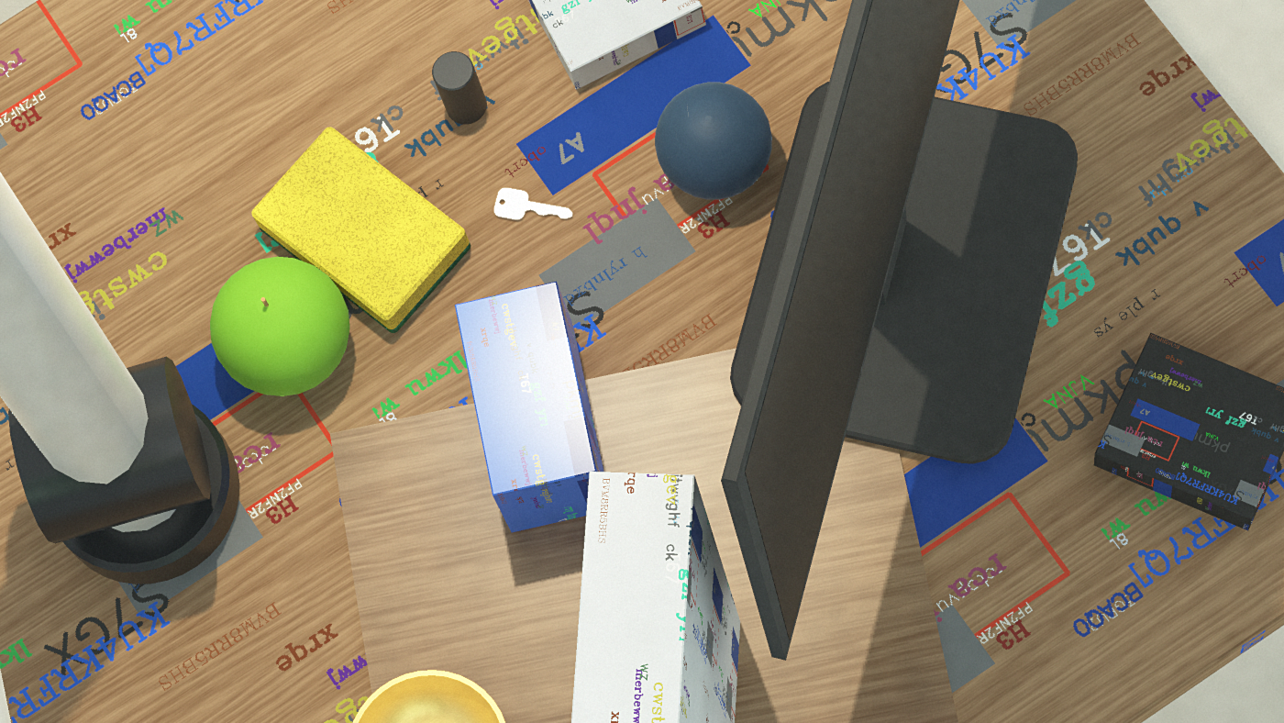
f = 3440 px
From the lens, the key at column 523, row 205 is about 209 cm away.
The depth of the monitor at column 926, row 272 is 204 cm.
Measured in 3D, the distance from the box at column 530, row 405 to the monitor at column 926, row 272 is 26 cm.
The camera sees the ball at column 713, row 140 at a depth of 203 cm.
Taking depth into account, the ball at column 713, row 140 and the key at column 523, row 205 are 14 cm apart.
